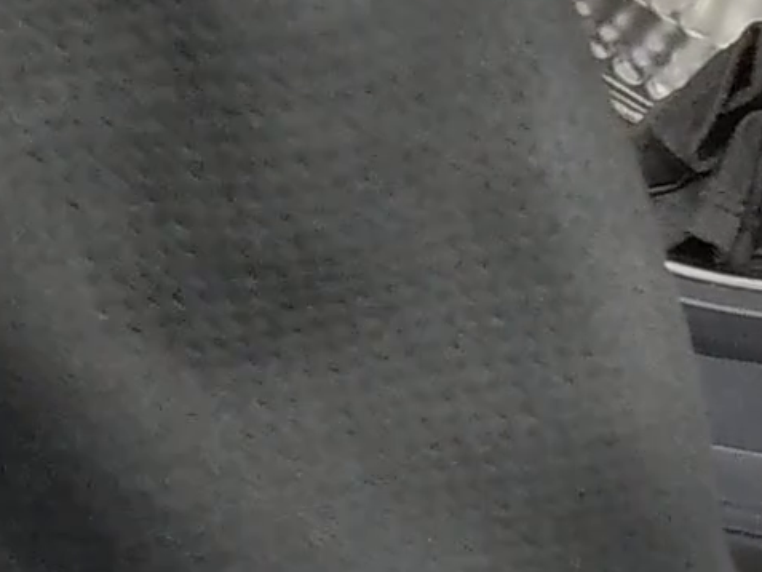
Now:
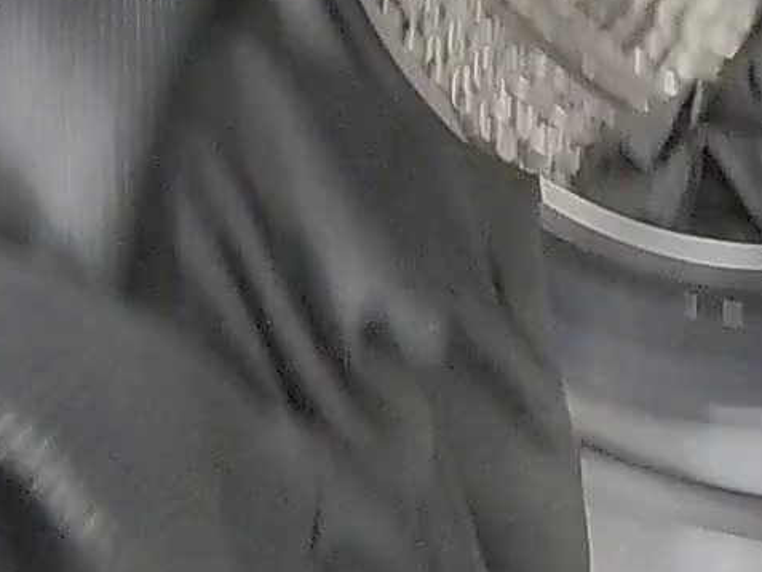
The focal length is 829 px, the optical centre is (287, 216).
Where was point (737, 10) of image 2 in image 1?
out of view
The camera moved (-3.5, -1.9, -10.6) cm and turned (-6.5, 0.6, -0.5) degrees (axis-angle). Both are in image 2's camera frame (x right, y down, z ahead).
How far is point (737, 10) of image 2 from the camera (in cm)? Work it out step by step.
Same point in image 1: out of view, so can't triangulate
Depth by eye ≈ 46.9 cm
